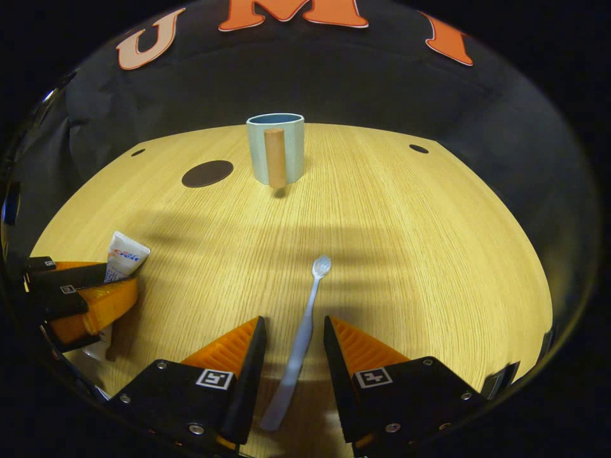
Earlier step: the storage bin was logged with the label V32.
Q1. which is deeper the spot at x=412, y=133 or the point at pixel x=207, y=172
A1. The spot at x=412, y=133.

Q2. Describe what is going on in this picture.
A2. A gripper with black and orange fingers is positioned around an item on a wood-grain table, with other objects nearby and a dark backdrop behind.

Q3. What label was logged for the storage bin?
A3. V32

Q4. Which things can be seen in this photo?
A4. A cup, a toothbrush, a toothpaste tube, a wooden table, gripper fingers and some large letters are in view.

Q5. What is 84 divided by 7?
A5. 12

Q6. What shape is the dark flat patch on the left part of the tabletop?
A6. Round, like a disc

